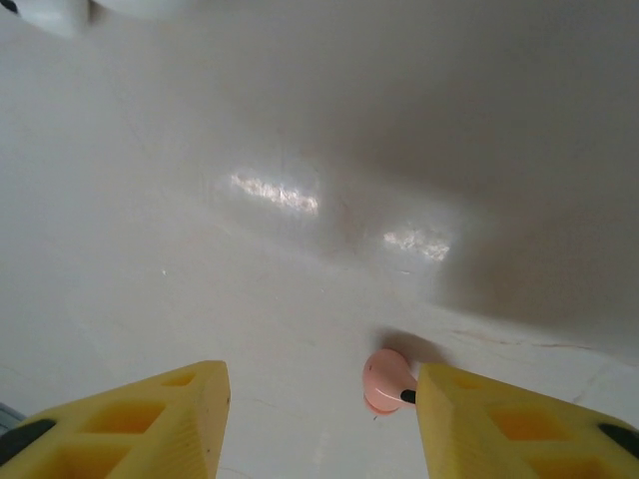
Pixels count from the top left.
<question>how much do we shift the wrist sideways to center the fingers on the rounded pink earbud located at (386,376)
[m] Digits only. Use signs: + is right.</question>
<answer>0.018</answer>
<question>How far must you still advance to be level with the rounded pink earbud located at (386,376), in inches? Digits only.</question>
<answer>0.5</answer>
